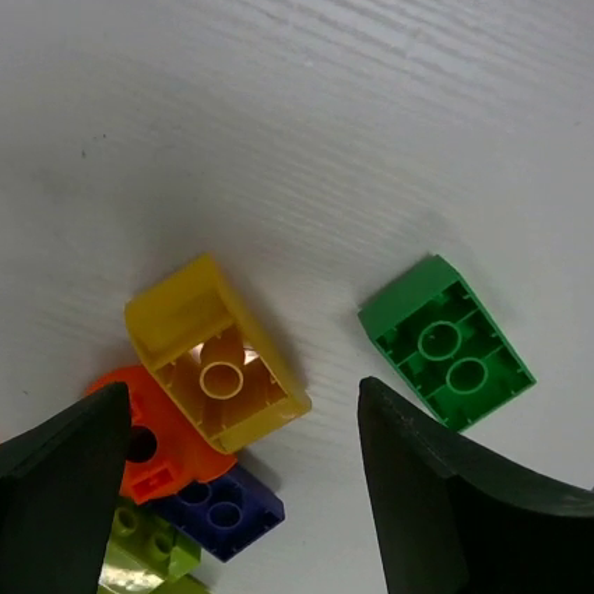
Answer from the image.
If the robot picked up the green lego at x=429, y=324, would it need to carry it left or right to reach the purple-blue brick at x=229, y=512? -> left
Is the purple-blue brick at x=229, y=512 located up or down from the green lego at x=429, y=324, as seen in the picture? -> down
